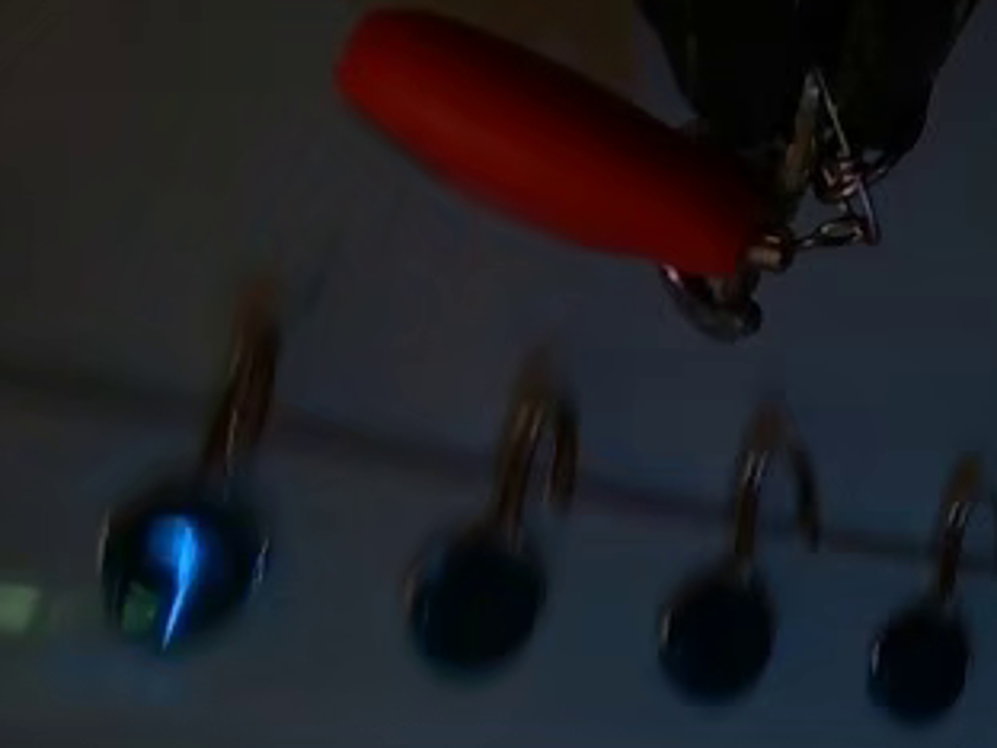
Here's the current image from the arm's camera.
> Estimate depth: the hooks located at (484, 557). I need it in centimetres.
16.8
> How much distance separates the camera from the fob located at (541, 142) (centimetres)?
11.2
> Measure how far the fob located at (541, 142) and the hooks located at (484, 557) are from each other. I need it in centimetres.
7.6
